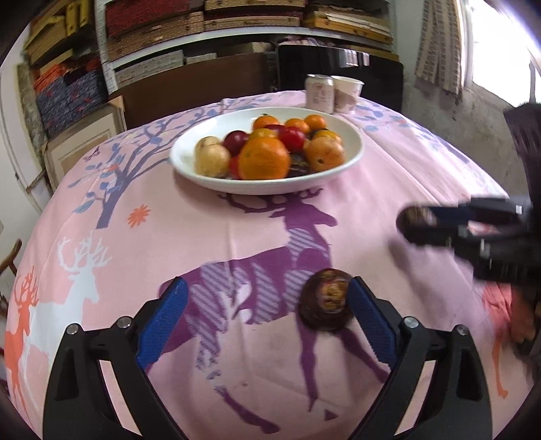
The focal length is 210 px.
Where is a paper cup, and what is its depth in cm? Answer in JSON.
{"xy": [348, 89], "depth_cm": 36.4}
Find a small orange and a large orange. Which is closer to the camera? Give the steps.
Small orange: at (265, 119), depth ~ 27.2 cm
Large orange: at (263, 158), depth ~ 17.0 cm
Depths: 17.0 < 27.2
Closer to the camera: large orange
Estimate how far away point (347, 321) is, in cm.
11.5
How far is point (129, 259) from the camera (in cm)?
16.8
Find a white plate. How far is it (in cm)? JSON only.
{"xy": [241, 119], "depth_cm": 34.2}
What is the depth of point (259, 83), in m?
0.973
